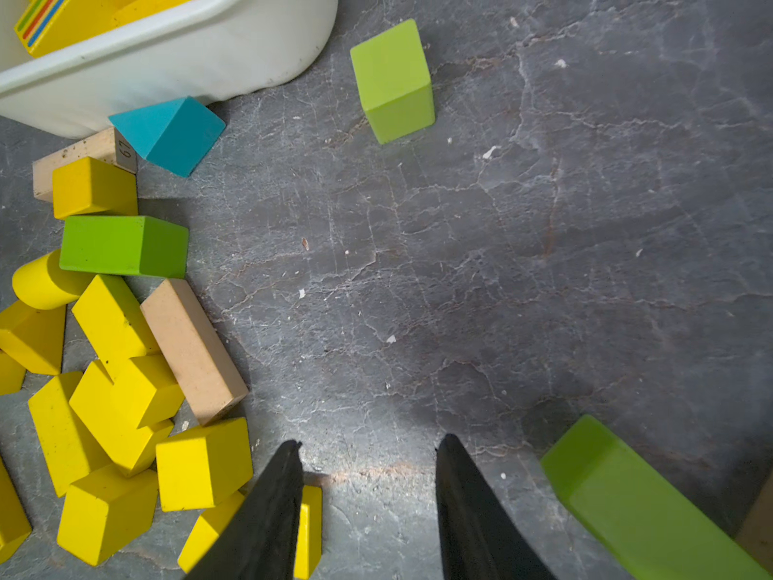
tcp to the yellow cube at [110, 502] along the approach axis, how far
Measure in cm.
4 centimetres ahead.
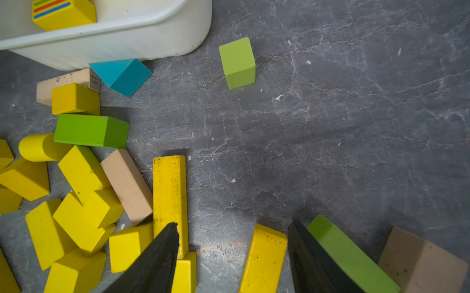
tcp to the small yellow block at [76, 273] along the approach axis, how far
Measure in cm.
2 centimetres ahead.
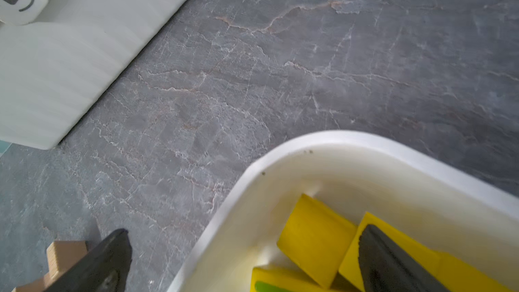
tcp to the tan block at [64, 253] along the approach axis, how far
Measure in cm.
7 centimetres ahead.
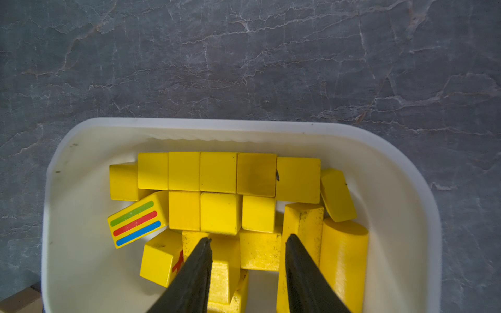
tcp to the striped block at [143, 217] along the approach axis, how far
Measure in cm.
5 centimetres ahead.
